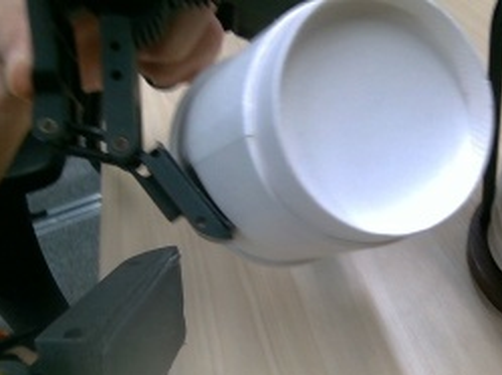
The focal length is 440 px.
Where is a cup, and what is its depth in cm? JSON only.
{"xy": [333, 126], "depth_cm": 10.4}
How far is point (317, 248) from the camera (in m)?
0.129
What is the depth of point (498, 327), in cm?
20.4
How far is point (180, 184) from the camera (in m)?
0.141
